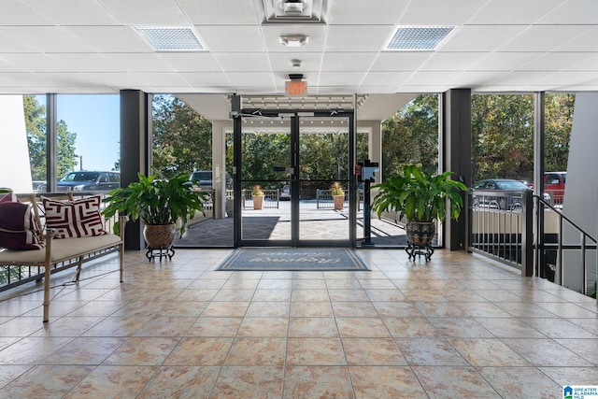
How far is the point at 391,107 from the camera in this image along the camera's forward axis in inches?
253

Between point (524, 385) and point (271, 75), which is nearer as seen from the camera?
point (524, 385)

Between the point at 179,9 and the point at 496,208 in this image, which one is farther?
the point at 496,208

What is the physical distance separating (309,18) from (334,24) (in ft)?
0.86

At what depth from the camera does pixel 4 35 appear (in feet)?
12.2

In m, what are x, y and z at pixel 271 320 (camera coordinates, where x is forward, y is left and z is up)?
(2.81, 0.21, -0.90)

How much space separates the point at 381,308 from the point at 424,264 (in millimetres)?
2053

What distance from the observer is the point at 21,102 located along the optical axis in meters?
6.35

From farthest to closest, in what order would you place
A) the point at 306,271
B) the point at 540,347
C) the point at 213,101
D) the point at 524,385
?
1. the point at 213,101
2. the point at 306,271
3. the point at 540,347
4. the point at 524,385

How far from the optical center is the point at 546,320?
2.79 meters

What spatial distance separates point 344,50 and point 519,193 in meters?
2.67

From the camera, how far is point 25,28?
356cm

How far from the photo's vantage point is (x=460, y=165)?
590 centimetres

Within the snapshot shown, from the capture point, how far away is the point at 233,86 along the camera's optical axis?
5.67 meters

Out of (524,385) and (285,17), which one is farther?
(285,17)

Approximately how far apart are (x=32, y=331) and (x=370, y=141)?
5142 mm

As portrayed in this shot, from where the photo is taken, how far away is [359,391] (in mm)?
1812

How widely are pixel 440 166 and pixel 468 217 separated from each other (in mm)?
941

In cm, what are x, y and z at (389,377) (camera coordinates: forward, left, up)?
(195, -47, -92)

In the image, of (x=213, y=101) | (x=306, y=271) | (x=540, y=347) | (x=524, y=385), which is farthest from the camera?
(x=213, y=101)

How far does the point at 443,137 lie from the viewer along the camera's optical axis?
6.16 metres

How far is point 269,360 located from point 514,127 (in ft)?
19.0

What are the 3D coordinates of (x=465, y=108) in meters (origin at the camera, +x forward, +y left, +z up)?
(5.89, -2.61, 1.42)
